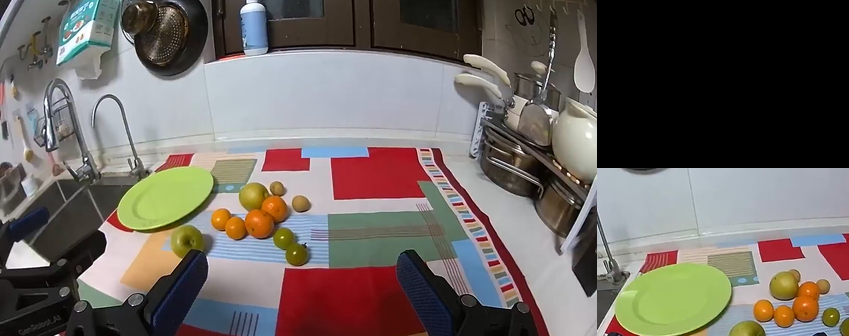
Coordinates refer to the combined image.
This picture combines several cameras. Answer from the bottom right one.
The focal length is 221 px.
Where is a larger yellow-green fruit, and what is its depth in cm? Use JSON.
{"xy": [784, 285], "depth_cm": 35.3}
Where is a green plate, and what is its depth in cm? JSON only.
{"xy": [673, 300], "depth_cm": 40.8}
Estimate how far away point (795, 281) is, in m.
0.35
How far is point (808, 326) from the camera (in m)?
0.31
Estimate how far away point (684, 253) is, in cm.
56.4
